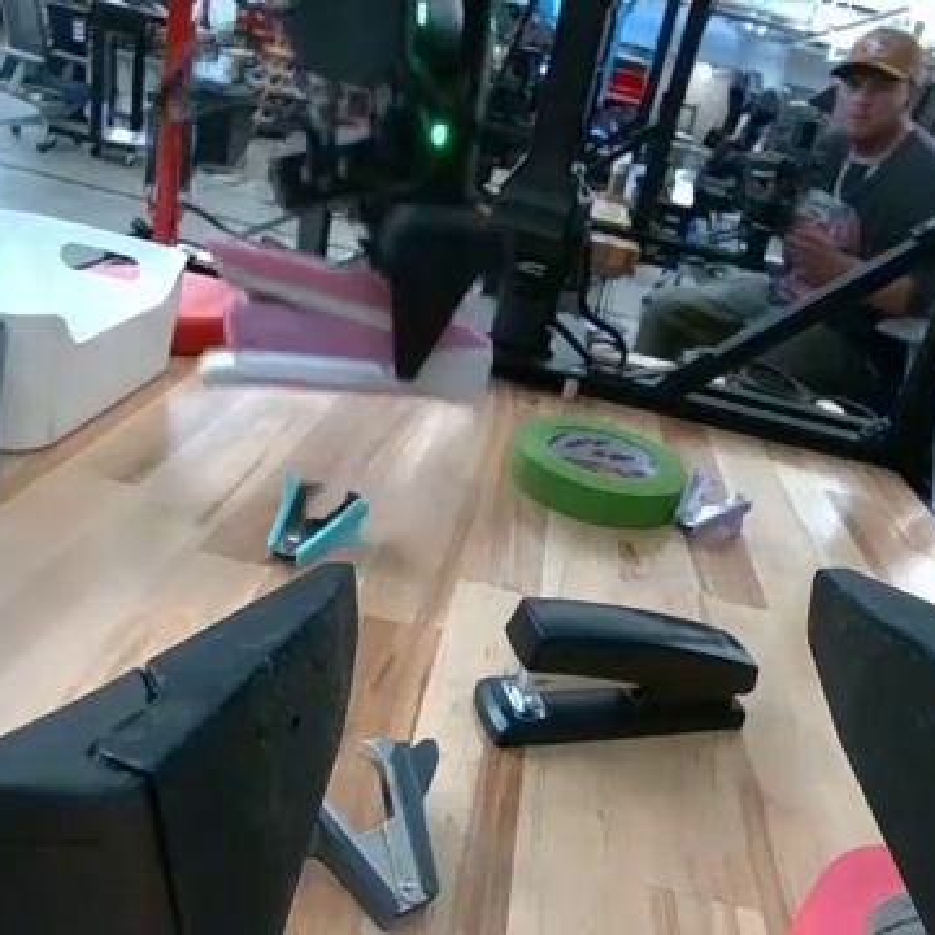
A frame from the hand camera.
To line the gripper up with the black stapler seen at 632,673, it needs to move 3.5 cm right.
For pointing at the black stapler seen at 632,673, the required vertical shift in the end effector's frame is down.
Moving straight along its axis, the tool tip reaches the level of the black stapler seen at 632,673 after 20.0 cm.
